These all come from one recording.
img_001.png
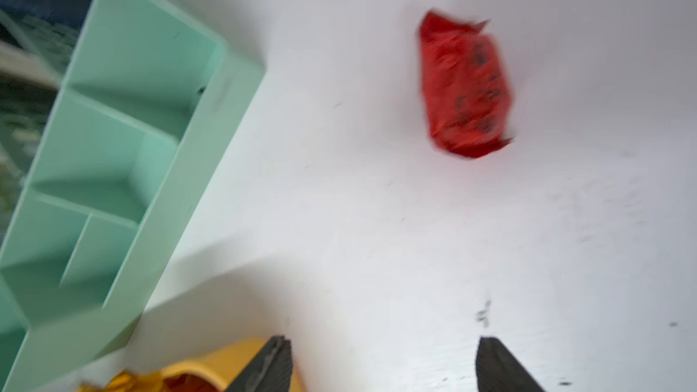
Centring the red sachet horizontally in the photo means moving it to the left.
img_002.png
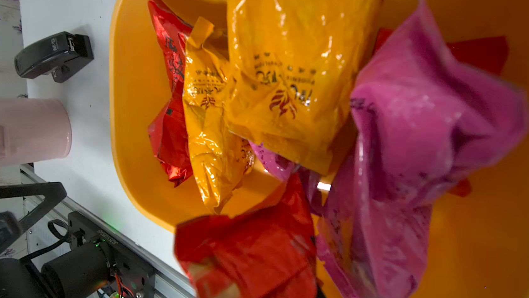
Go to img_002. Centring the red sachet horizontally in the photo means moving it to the right.
